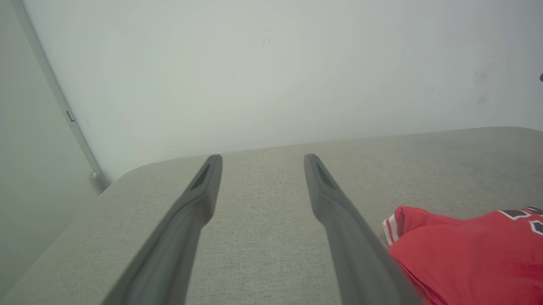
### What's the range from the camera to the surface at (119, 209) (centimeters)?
35.5 centimeters

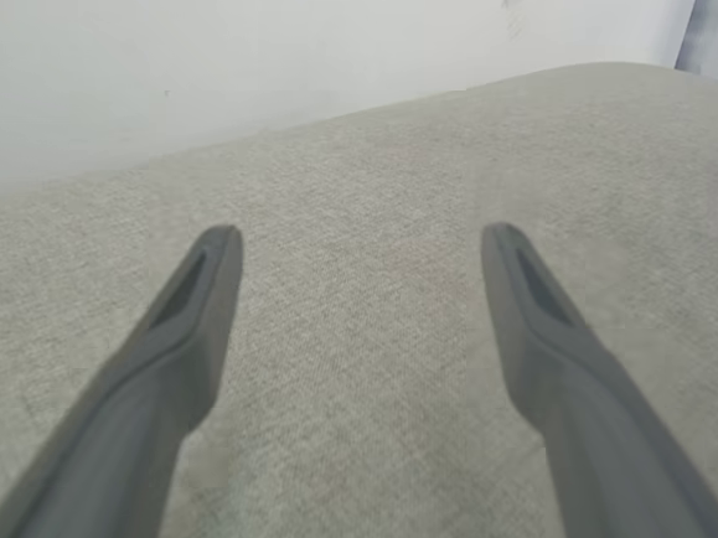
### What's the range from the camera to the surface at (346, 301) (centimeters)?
19.8 centimeters

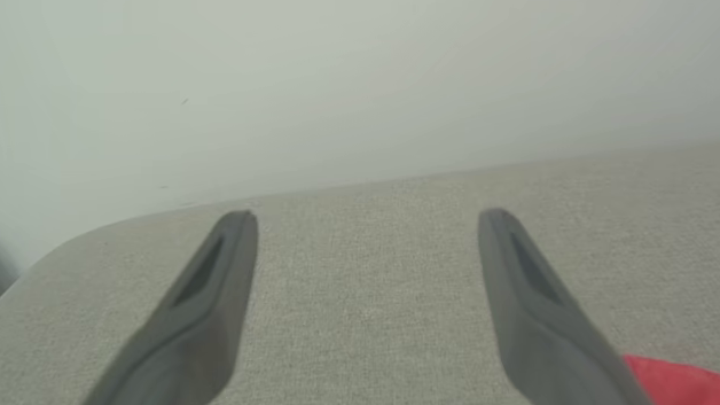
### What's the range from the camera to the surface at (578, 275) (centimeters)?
32.9 centimeters

